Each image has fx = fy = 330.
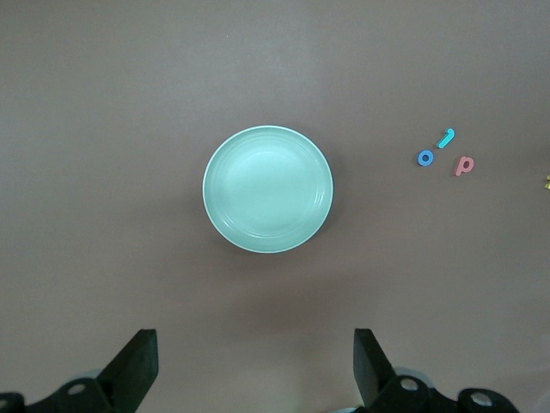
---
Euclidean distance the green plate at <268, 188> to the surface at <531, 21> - 460 millimetres
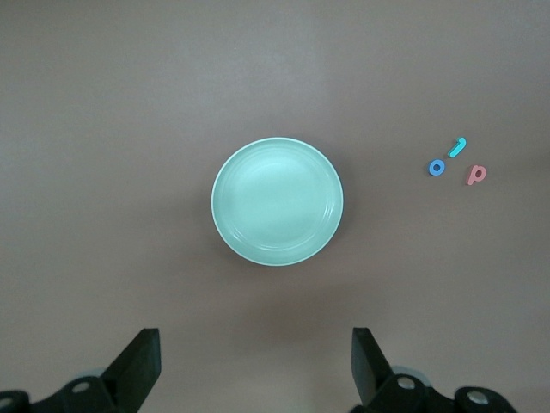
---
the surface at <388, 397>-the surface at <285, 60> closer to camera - The surface at <388, 397>
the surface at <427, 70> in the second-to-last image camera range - 498 millimetres
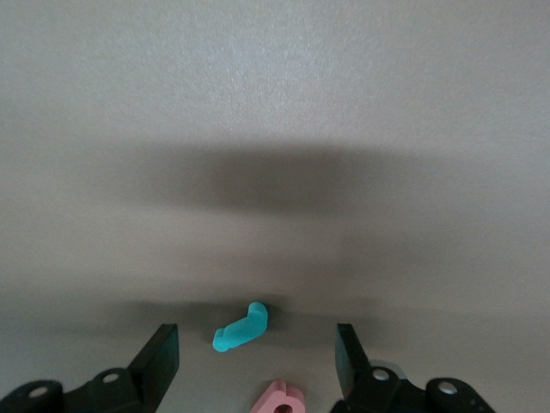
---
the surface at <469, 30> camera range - 142 millimetres
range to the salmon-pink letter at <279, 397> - 184 millimetres
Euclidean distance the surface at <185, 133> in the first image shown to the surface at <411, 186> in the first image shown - 368 millimetres
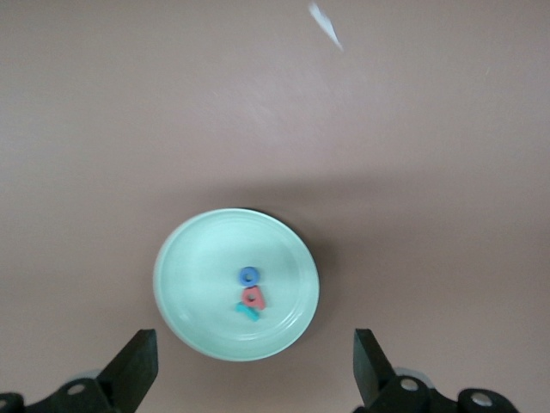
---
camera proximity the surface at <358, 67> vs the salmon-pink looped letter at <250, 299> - The surface at <358, 67>
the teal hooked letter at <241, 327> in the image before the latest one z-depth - 172 millimetres
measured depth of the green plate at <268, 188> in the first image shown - 527 millimetres
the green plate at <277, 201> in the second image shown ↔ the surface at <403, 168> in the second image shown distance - 204 millimetres
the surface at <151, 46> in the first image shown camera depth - 467 millimetres
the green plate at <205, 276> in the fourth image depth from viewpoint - 425 millimetres
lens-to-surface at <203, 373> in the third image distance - 188 millimetres
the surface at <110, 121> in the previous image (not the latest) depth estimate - 151 millimetres
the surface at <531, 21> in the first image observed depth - 489 millimetres
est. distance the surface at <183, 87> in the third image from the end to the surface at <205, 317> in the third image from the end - 370 millimetres
